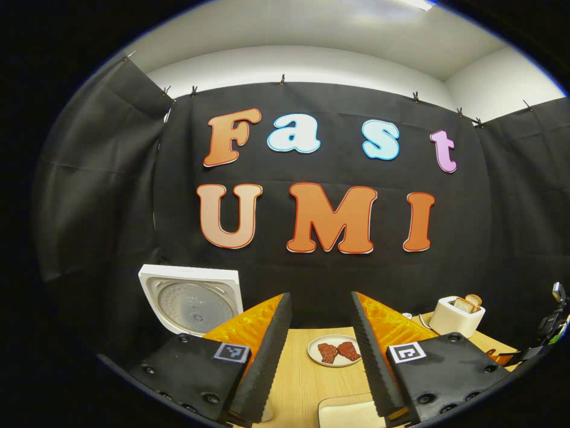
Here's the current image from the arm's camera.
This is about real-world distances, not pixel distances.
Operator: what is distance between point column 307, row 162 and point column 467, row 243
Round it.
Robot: 100 centimetres
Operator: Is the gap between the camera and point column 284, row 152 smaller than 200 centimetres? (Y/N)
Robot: Y
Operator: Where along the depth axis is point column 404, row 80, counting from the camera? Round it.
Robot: 88 centimetres
